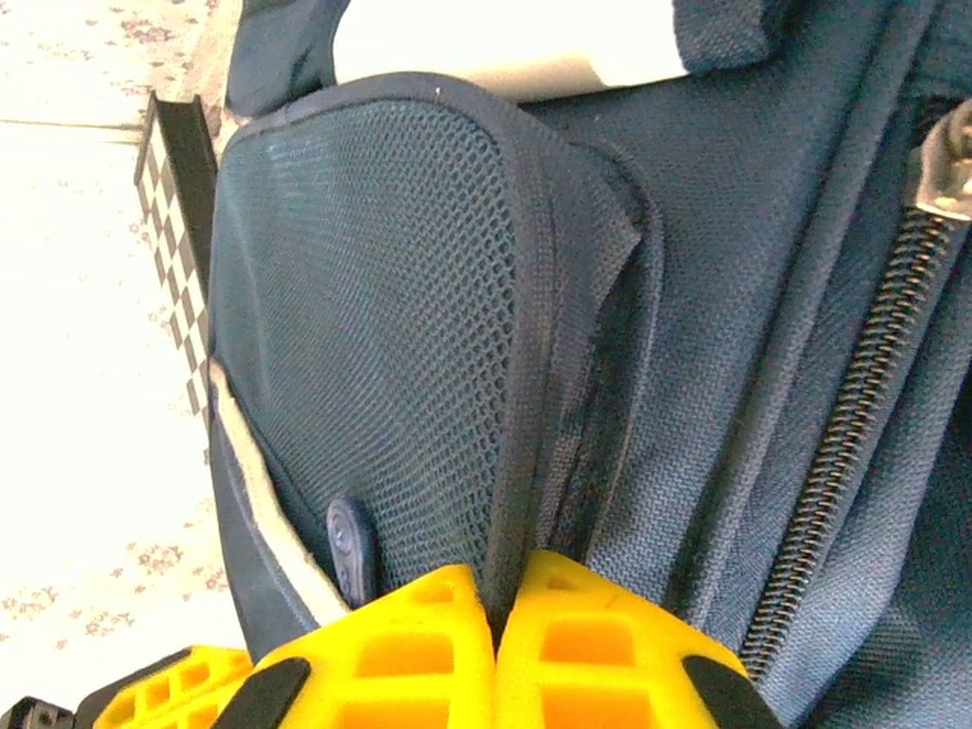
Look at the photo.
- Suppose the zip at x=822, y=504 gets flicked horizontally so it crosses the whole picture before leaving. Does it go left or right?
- Left.
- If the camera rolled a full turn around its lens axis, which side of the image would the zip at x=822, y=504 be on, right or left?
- Right.
